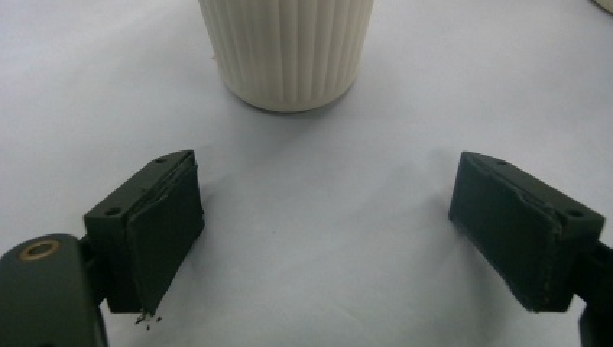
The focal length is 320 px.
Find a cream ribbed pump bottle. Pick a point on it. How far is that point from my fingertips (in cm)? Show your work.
Where the fingertips would meet: at (334, 179), depth: about 11.2 cm
Cream ribbed pump bottle: at (285, 49), depth: about 9.2 cm
Forward = object depth - fingertip depth = 9.2 - 11.2 = -2.0 cm
Right of the fingertips: about -1.6 cm
Down from the fingertips: about -3.8 cm
Total distance = sqrt(forward^2 + right^2 + down^2) = sqrt((-2.0)^2 + (-1.6)^2 + (-3.8)^2) = 4.6 cm
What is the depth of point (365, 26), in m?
0.098
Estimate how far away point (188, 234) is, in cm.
8.4
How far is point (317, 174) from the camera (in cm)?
10.9
